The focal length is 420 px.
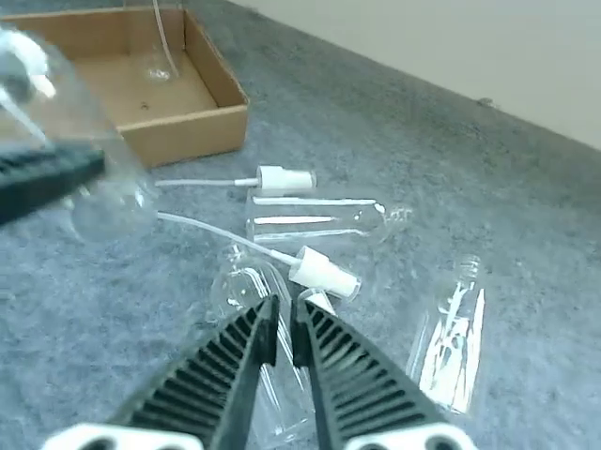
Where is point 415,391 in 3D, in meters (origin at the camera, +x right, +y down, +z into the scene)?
(0.022, 0.035, 0.089)

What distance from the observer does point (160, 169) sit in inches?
12.20

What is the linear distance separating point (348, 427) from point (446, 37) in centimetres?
41.9

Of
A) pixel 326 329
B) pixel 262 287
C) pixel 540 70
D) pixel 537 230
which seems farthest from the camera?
pixel 540 70

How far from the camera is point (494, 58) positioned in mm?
407

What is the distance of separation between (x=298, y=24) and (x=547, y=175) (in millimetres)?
298

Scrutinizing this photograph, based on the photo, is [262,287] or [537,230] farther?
[537,230]

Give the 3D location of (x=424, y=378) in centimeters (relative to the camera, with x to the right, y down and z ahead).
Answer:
(6.6, 8.9, 24.6)

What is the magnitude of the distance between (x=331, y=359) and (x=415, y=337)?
177mm

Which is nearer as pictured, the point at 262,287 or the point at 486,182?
the point at 262,287

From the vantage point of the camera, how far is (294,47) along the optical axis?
1.448 ft

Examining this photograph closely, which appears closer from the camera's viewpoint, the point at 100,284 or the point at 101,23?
the point at 100,284

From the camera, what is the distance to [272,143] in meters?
0.35

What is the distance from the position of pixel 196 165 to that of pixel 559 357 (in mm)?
281

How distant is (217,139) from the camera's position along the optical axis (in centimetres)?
31.4

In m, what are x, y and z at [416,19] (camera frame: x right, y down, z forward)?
(0.102, -0.201, 0.413)

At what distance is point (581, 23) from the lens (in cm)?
35.8

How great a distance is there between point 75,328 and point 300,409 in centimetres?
12.9

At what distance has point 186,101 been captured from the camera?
35.9 cm

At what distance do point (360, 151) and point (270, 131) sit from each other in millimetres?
77

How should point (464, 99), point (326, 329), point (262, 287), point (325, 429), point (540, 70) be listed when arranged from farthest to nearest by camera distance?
point (464, 99), point (540, 70), point (262, 287), point (326, 329), point (325, 429)

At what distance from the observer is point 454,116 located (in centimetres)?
41.5

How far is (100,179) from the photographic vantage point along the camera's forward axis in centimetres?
13.5
